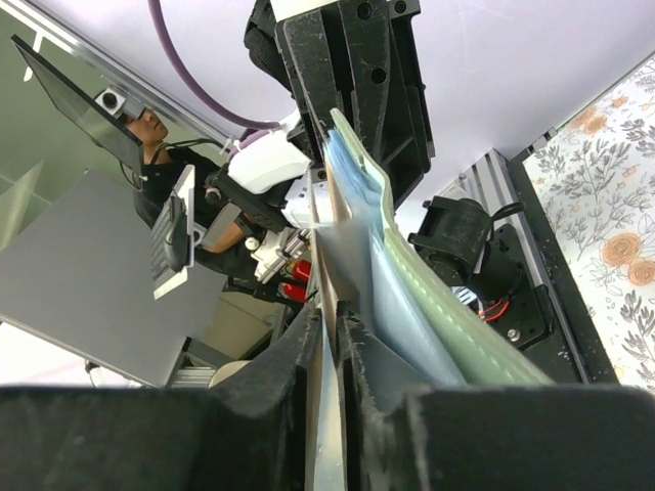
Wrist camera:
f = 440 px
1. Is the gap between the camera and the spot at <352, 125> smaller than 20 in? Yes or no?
Yes
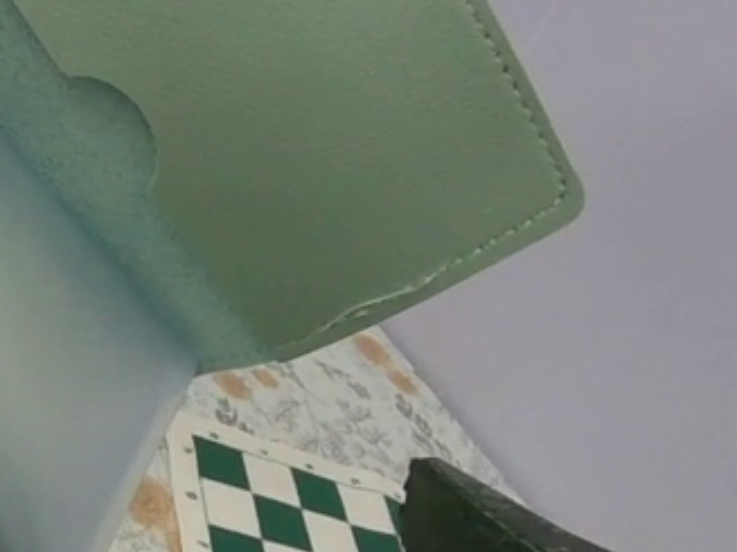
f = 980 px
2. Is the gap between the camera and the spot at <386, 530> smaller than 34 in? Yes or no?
Yes
